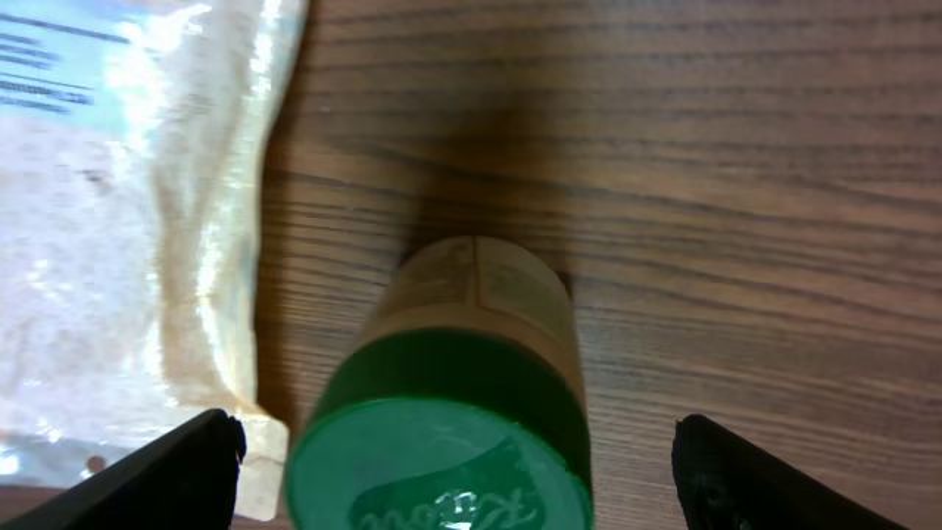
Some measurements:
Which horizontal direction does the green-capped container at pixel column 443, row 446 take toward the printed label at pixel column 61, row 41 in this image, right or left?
left

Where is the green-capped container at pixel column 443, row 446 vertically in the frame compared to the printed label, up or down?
down

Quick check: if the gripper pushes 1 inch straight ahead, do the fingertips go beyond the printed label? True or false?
false

